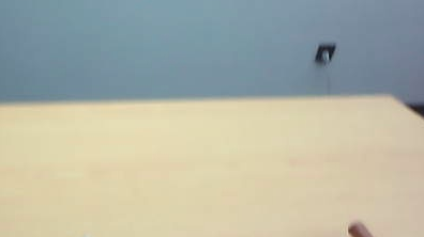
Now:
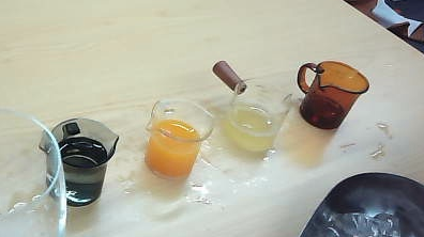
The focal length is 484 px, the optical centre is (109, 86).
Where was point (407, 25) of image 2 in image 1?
out of view
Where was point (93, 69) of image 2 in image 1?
[218, 212]
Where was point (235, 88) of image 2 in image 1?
out of view
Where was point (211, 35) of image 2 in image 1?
[345, 192]
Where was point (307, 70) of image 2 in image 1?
out of view
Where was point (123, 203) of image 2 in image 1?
out of view
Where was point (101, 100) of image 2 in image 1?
out of view
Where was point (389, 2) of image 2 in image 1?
out of view
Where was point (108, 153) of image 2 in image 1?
out of view
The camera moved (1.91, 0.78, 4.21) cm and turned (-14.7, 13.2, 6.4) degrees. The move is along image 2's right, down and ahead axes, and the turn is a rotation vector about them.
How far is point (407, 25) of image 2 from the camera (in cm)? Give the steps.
Same point in image 1: out of view, so can't triangulate
Depth: about 225.0 cm
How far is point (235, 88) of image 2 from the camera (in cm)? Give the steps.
Same point in image 1: out of view, so can't triangulate
Depth: about 55.0 cm
